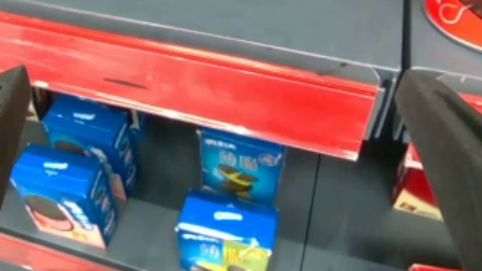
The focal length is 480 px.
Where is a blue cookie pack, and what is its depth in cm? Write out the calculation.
Position in the image: (225, 229)
Edge pixels: (177, 230), (270, 252)
Apparent span = sqrt((270 - 177)^2 + (252 - 230)^2) = 96 px
Physical span: about 9.8 cm
Distance from the camera = focal length * physical span / apparent span = 480 * 9.8 / 96 = 49.0 cm
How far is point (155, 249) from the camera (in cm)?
61.6
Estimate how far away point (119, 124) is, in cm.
58.0
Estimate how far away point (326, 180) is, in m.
0.674
